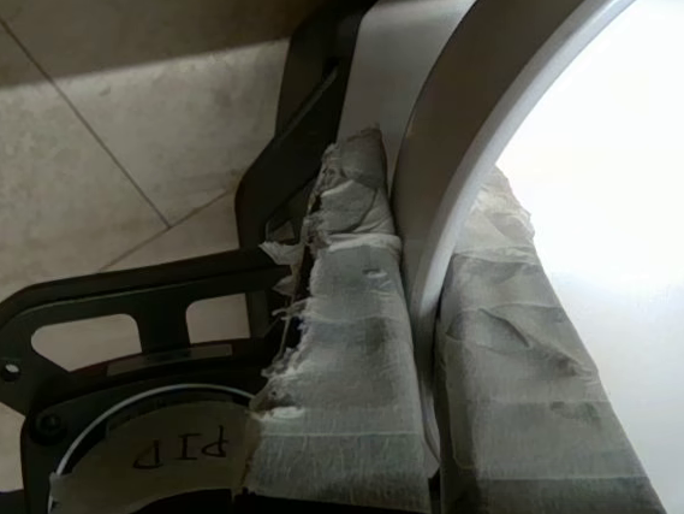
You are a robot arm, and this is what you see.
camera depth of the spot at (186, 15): 25.3 inches
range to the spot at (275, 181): 19.2 inches
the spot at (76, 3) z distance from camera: 24.4 inches
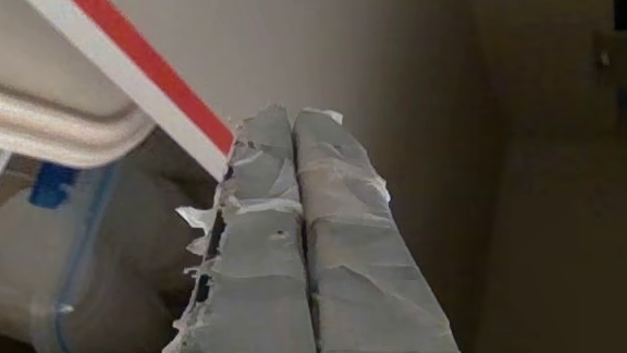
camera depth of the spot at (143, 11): 8.4 inches
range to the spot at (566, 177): 26.9 inches
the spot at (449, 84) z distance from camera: 20.5 inches
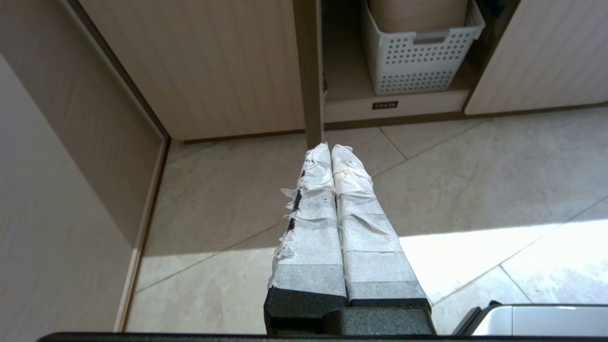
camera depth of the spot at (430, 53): 30.6 inches
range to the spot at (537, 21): 25.1 inches
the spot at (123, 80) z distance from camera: 28.9 inches
